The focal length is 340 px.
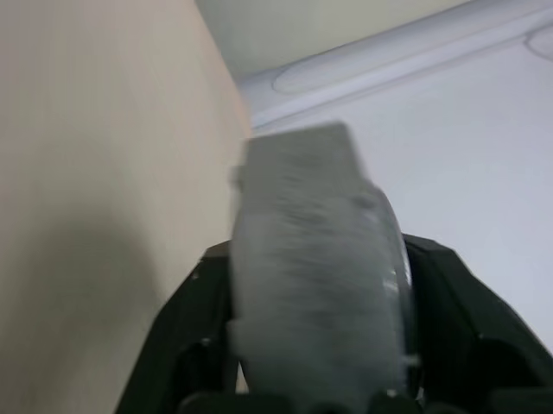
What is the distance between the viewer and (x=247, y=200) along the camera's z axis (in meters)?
0.079

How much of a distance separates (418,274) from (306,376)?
0.108 ft

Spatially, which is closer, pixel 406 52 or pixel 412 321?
pixel 412 321

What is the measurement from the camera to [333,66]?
91.8cm

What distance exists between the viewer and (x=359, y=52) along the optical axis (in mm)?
910

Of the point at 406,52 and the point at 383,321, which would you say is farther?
the point at 406,52

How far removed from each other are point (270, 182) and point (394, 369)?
0.048m

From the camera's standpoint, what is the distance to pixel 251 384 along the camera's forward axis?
0.229 ft

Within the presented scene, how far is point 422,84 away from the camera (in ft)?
2.838

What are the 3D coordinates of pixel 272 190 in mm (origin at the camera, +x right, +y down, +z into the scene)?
(-1, -5, 80)

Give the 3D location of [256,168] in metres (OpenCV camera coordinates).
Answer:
(-0.005, -0.011, 0.089)

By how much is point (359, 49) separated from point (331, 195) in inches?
37.83

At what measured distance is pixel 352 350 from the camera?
0.063 meters

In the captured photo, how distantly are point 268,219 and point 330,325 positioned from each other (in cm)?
2.4

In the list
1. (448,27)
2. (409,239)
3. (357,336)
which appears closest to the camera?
(357,336)

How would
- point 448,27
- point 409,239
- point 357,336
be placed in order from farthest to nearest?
point 448,27 > point 409,239 > point 357,336

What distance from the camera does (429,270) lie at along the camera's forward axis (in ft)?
0.240

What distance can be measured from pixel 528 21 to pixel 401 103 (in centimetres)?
34.8

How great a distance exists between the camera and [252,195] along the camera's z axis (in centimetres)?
8.0

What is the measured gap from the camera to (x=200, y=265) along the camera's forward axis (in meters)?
0.082

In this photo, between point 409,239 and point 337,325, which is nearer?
point 337,325

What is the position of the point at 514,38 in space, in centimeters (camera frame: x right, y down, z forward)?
(57.9, -42.0, 82.6)
